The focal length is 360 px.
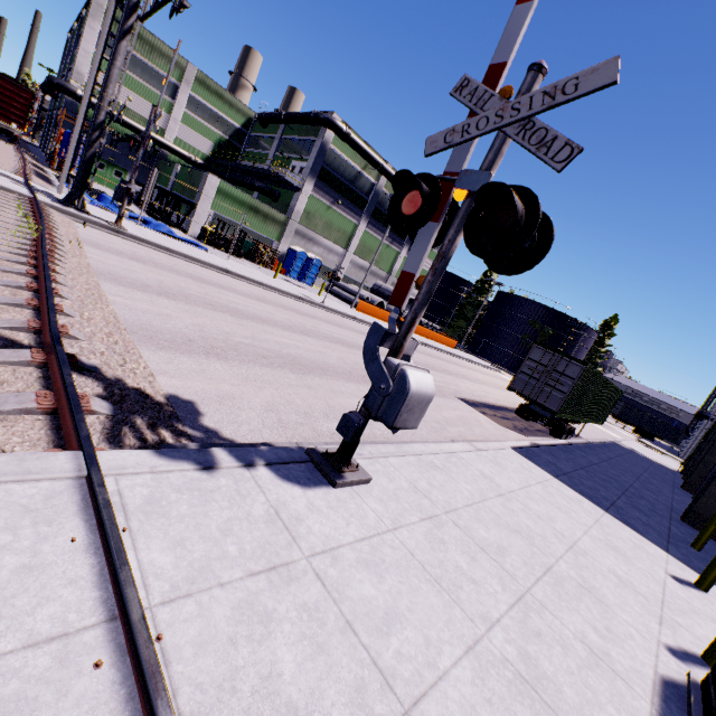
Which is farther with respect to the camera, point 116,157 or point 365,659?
point 116,157

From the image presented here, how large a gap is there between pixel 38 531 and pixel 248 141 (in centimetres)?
4842

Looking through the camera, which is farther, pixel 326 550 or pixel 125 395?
pixel 125 395

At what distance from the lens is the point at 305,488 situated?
408 cm

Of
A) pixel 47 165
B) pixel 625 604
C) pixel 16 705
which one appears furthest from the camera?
pixel 47 165

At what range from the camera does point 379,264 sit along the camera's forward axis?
44094mm

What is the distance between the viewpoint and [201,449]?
12.6 feet

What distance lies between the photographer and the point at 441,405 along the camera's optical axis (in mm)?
12648

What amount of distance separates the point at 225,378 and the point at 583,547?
6844mm

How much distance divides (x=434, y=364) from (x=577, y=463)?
1166 cm

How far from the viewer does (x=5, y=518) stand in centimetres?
232

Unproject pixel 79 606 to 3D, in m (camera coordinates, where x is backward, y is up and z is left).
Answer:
(-2.05, -1.43, 1.60)

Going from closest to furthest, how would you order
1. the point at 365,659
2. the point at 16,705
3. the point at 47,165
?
the point at 16,705
the point at 365,659
the point at 47,165

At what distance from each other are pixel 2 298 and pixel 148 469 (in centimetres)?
438

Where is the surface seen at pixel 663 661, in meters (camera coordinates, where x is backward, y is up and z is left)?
(-4.07, -3.45, -3.48)

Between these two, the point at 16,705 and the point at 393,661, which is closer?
the point at 16,705

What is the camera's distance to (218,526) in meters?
3.03

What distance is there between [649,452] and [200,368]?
39245 millimetres

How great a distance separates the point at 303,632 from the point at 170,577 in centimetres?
99

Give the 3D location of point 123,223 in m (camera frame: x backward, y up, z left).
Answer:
(-17.41, 6.55, 11.40)

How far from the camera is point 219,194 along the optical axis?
29.5 meters

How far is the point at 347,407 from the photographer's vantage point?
26.4ft

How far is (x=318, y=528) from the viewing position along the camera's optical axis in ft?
11.6
